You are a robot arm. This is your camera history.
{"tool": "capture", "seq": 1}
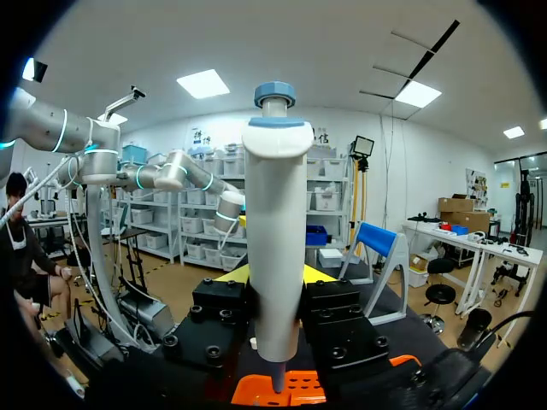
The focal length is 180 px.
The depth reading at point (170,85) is 1.9 m.
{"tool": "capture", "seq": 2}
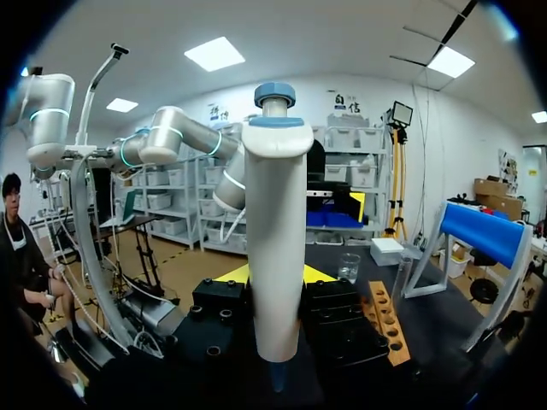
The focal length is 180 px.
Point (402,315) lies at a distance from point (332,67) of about 2.7 m.
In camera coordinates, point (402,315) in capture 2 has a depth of 0.3 m.
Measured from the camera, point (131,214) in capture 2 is 1.2 m away.
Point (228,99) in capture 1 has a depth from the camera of 2.5 m.
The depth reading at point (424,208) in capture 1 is 2.5 m.
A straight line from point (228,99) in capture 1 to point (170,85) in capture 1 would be 1.0 m long.
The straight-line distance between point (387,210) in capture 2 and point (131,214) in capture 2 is 2.5 m.
